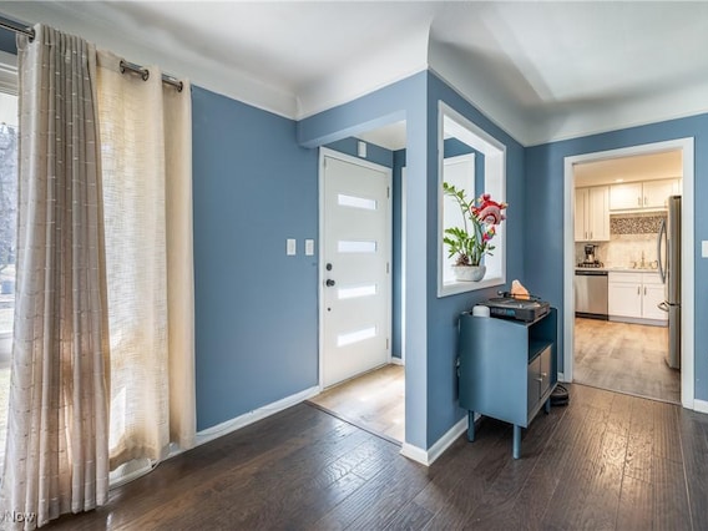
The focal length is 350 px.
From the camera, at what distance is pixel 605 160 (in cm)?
313

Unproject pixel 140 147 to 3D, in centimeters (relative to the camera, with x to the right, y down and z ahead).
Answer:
(-116, -64, 192)

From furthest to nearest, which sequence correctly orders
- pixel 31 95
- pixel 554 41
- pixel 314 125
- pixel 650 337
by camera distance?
pixel 650 337 → pixel 314 125 → pixel 554 41 → pixel 31 95

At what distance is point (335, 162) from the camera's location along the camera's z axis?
3.18 m

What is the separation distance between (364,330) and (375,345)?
0.27 meters

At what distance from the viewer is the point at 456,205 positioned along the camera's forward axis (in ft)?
11.0

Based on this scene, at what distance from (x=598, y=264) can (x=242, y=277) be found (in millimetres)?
6690

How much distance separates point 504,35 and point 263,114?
1.68 m

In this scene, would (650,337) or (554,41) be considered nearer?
(554,41)

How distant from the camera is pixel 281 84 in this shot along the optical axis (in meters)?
2.61

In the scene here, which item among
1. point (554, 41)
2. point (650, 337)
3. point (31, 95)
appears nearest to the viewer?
point (31, 95)

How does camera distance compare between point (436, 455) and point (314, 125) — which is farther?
point (314, 125)

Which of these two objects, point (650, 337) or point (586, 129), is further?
point (650, 337)

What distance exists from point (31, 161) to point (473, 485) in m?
2.60

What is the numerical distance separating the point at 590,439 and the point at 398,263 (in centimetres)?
222

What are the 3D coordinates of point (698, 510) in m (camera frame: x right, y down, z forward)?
(1.63, 1.16, 1.60)

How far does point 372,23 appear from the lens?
6.27 ft

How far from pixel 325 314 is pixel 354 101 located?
1738mm

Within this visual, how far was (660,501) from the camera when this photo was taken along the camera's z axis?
5.45ft

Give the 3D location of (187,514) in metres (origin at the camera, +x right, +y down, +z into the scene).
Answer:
(-0.78, 1.18, 1.67)

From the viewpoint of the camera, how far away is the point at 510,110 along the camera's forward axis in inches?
118

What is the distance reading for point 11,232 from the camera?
5.56ft

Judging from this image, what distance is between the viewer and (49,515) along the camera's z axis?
1.60 meters
